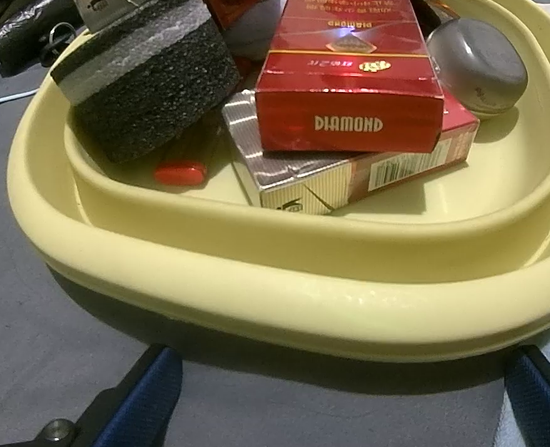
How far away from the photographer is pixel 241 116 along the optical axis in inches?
5.33

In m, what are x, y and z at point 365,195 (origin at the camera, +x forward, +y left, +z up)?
(0.134, -0.032, 0.010)

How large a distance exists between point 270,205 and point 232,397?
59mm

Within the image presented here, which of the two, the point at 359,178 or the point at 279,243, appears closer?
the point at 279,243

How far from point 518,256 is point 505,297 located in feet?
0.118

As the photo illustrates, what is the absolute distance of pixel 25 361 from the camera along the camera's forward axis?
0.114m

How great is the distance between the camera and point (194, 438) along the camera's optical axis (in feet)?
0.311

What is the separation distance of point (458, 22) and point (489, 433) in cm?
15.6

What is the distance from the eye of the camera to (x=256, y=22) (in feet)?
0.573

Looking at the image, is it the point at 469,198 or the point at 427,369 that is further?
the point at 469,198

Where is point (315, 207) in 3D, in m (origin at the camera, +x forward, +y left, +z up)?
(0.128, -0.013, 0.005)

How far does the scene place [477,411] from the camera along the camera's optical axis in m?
0.088

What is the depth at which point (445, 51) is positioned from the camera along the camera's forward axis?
0.135 meters

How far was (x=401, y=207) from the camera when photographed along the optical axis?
13.4 cm

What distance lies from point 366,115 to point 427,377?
0.255ft

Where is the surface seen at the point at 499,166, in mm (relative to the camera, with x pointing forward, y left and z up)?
(137, -90, 24)

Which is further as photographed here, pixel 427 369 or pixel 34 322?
pixel 34 322

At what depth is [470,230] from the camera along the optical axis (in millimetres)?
89

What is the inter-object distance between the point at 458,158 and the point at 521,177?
27mm

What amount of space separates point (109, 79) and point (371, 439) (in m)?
0.138

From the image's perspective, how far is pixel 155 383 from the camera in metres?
0.094
